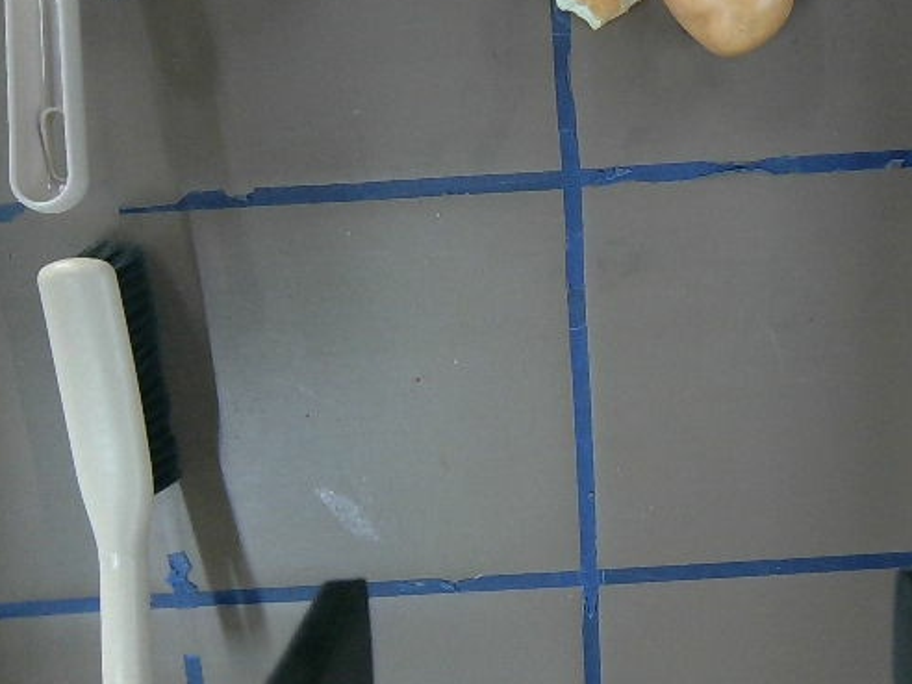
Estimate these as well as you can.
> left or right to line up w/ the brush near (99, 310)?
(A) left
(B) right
A
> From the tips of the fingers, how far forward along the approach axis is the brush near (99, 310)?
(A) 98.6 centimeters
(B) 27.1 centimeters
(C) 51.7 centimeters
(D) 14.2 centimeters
B
